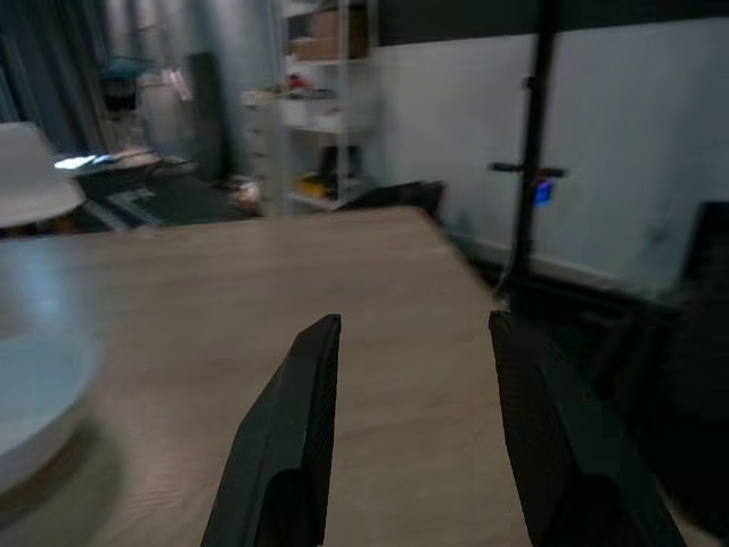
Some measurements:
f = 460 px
What is the depth value of pixel column 66, row 490? (Unit: millimetres) Just the number. Answer: 274
What is the depth value of pixel column 444, row 528? (Unit: millimetres) Just the number. Answer: 248
What is the depth value of pixel column 417, row 522? (Unit: millimetres) Just the number. Answer: 251
